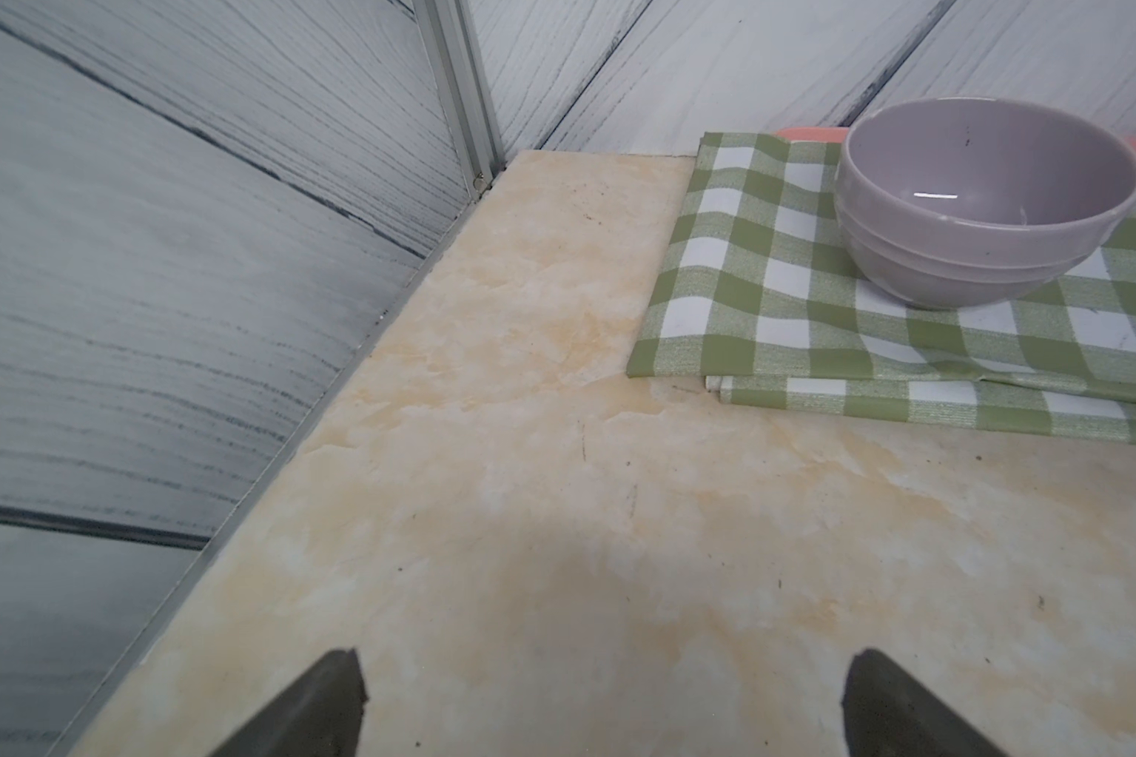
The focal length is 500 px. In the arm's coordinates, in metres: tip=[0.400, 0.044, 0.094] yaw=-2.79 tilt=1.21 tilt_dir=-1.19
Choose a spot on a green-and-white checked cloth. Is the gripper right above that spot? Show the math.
Green-and-white checked cloth: at (860, 343)
Where the gripper would land: (604, 736)
Error right in the image ~ 0.120 m
Error up in the image ~ 0.134 m
Image right, in the arm's axes = (cos(yaw), sin(yaw)) = (cos(-2.79), sin(-2.79)) = (-0.939, -0.344)
Image up, in the arm's axes = (-sin(yaw), cos(yaw)) = (0.344, -0.939)
Move = error right * image right + error up * image up = 0.120 * (-0.939, -0.344) + 0.134 * (0.344, -0.939) = (-0.067, -0.167) m
Target = tip + move = (0.400, 0.044) + (-0.067, -0.167) = (0.333, -0.123) m
Distance to move = sqrt((-0.067)**2 + (-0.167)**2) = 0.180 m
Lined up (within 0.02 m)? 0.180 >= 0.02, so no
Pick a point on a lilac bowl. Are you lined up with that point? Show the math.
Lilac bowl: at (982, 199)
Where the gripper would land: (604, 736)
Error right in the image ~ 0.203 m
Error up in the image ~ 0.209 m
Image right, in the arm's axes = (cos(yaw), sin(yaw)) = (cos(-2.79), sin(-2.79)) = (-0.939, -0.344)
Image up, in the arm's axes = (-sin(yaw), cos(yaw)) = (0.344, -0.939)
Move = error right * image right + error up * image up = 0.203 * (-0.939, -0.344) + 0.209 * (0.344, -0.939) = (-0.119, -0.266) m
Target = tip + move = (0.400, 0.044) + (-0.119, -0.266) = (0.281, -0.222) m
Distance to move = sqrt((-0.119)**2 + (-0.266)**2) = 0.291 m
Lined up (within 0.02 m)? 0.291 >= 0.02, so no
